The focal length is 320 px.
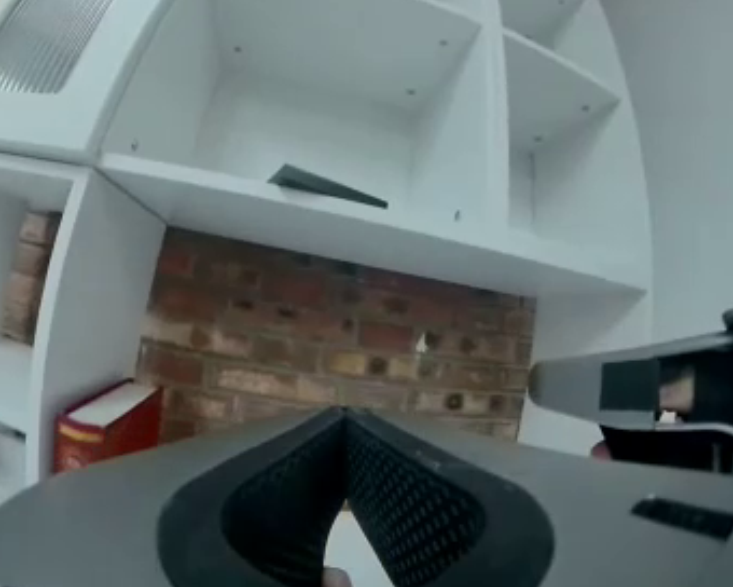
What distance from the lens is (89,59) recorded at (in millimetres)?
199

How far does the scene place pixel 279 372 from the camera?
21.76 inches

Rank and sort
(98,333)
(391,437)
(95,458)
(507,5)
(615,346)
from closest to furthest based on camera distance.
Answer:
1. (391,437)
2. (95,458)
3. (98,333)
4. (615,346)
5. (507,5)

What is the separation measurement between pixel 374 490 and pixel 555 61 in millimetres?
565

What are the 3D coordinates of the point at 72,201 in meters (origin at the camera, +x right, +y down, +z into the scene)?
(-0.261, -0.076, 0.215)

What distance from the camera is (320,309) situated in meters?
0.574

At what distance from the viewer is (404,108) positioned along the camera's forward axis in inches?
22.11

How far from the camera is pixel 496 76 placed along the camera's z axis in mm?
342

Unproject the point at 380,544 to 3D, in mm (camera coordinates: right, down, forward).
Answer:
(6, 79, 91)

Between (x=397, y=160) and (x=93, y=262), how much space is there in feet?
1.627

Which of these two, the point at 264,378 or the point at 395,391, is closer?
the point at 264,378

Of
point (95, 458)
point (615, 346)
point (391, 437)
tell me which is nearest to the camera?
point (391, 437)

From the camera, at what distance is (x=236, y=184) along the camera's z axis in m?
0.257

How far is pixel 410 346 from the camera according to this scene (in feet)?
2.026

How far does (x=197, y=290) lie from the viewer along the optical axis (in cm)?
51.9

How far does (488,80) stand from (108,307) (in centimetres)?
52.7

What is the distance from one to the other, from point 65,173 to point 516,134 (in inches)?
28.43

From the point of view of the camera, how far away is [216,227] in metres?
0.415

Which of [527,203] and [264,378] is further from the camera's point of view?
[527,203]

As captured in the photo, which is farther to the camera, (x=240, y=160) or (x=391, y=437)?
(x=240, y=160)

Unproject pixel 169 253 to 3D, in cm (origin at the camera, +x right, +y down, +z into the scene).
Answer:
(-34.5, -6.4, 50.6)

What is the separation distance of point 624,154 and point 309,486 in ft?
2.015

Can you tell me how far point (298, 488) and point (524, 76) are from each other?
58.7 centimetres
